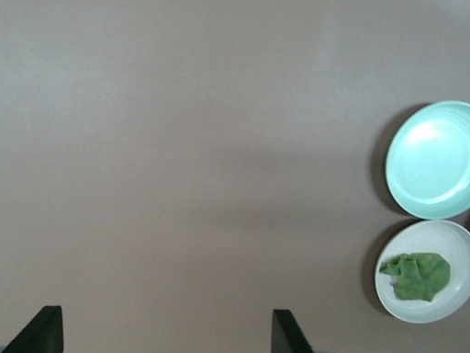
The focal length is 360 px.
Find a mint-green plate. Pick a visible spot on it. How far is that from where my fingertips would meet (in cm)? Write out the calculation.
Where the fingertips would meet: pixel (167, 327), depth: about 16.4 cm
Mint-green plate: pixel (432, 165), depth: about 61.2 cm
Ahead = object depth - fingertip depth = 61.2 - 16.4 = 44.8 cm
Right of the fingertips: about 43.2 cm
Down from the fingertips: about -11.0 cm
Straight-line distance = sqrt(ahead^2 + right^2 + down^2) = sqrt(44.8^2 + 43.2^2 + (-11.0)^2) = 63.2 cm
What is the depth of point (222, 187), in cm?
59.7
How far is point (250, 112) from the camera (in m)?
0.575
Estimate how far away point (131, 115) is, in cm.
56.1
